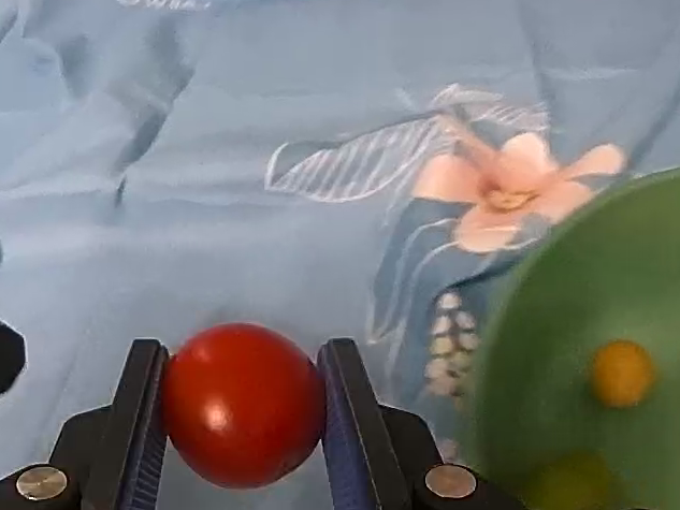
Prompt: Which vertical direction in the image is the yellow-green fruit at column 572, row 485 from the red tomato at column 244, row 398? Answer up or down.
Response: down

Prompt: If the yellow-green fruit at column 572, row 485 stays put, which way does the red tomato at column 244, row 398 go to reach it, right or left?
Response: right

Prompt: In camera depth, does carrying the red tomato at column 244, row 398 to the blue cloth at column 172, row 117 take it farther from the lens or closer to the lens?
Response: farther

